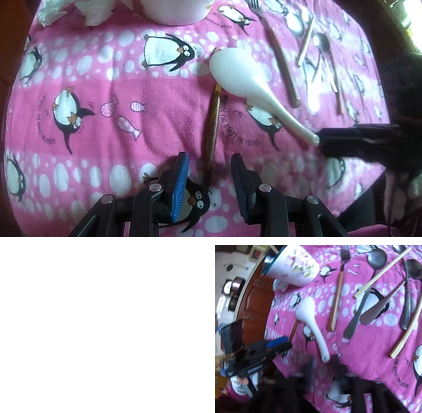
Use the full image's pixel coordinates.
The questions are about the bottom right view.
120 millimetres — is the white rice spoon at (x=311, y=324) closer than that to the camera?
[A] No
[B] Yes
A
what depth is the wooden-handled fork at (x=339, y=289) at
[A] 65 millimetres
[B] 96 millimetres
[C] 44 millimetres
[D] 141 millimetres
D
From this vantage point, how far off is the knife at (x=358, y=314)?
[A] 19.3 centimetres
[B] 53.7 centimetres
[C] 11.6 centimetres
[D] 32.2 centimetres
C
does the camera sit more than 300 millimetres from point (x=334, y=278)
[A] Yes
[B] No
B
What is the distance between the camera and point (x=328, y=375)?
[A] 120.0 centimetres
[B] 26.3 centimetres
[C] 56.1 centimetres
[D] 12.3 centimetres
D
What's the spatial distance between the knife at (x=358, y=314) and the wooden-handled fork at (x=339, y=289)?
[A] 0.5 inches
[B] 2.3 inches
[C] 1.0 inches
B
